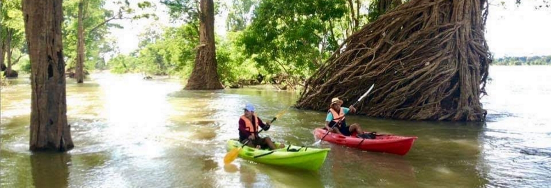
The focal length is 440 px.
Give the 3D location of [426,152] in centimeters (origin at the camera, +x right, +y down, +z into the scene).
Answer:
(288, 112, 846)

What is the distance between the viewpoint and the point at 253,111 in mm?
8273

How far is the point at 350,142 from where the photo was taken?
881 centimetres

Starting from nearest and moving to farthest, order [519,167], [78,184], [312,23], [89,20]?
[78,184] < [519,167] < [312,23] < [89,20]

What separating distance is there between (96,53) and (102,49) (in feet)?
30.2

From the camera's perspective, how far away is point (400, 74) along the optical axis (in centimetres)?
1315

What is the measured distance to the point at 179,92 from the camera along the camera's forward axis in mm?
24297

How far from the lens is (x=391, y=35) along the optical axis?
13602 millimetres

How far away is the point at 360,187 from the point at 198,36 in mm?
23413

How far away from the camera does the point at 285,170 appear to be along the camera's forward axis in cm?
698

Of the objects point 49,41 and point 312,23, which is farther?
point 312,23

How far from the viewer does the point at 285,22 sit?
63.1 ft

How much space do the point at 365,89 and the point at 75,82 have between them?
2956 centimetres

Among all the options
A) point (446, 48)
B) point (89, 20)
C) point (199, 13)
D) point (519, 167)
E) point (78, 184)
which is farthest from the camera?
point (89, 20)

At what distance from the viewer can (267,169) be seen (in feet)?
23.3

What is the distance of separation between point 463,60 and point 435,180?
24.3ft

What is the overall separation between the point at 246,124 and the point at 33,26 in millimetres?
3952

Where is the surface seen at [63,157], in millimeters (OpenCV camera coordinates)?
(-3660, 1104, 7656)

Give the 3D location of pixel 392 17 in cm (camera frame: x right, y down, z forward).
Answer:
(363, -236, 1373)

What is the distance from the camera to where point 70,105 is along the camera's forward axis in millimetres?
17000

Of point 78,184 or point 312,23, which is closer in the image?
point 78,184

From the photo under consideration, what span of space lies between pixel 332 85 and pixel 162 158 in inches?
313

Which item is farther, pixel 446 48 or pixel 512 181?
pixel 446 48
